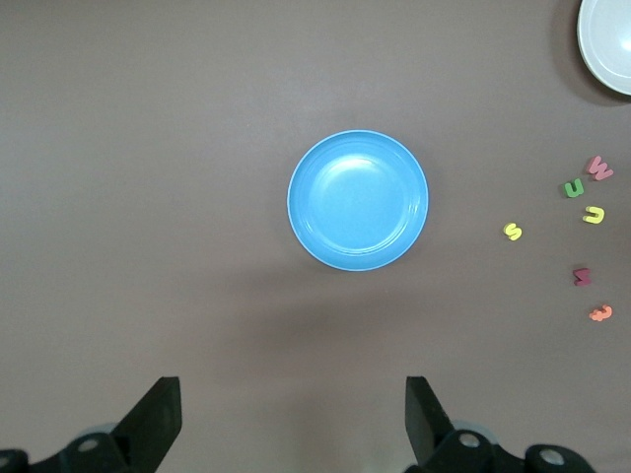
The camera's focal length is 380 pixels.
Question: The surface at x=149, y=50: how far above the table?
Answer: 0.0 cm

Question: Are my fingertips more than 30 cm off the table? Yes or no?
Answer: yes

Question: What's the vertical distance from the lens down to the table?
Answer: 56.0 cm

